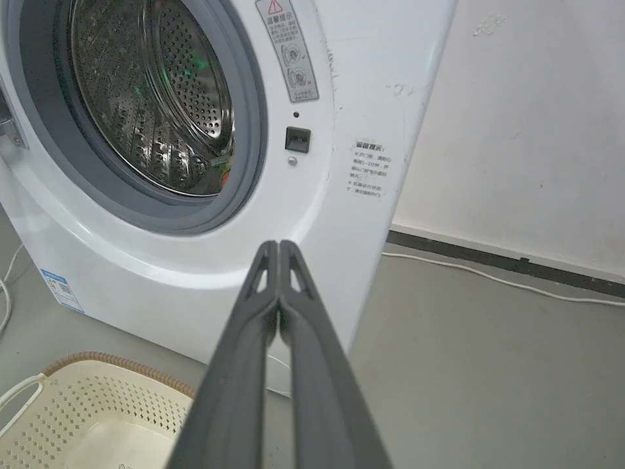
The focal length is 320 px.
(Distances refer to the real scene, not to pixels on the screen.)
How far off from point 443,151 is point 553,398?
54.6 centimetres

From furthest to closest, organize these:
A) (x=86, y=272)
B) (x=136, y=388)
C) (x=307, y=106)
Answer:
(x=86, y=272) → (x=136, y=388) → (x=307, y=106)

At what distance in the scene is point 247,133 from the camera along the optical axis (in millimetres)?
299

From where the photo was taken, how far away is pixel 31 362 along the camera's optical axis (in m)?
0.56

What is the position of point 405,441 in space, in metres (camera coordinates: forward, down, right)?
(0.550, 0.346, 0.156)

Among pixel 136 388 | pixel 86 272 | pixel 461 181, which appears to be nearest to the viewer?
pixel 136 388

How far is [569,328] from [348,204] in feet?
2.49

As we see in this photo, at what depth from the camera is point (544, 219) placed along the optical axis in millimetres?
804

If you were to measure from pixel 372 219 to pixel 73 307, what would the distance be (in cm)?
66.8

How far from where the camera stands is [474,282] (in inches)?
34.00

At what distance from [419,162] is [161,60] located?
2.062 feet

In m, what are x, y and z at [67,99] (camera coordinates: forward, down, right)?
(0.405, -0.193, -0.346)

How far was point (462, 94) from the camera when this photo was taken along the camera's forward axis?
0.71 metres

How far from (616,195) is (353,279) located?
73.7 centimetres

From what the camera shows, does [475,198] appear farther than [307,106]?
Yes

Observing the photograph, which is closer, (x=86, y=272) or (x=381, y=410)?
(x=86, y=272)

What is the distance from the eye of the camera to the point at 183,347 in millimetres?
562

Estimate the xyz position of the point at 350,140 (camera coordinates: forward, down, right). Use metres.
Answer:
(0.262, -0.076, 0.030)

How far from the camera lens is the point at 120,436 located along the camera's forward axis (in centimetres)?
48.3

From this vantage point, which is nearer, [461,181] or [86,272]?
[86,272]

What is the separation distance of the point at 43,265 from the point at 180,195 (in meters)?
0.34

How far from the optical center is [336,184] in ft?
0.94

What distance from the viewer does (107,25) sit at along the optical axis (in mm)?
357
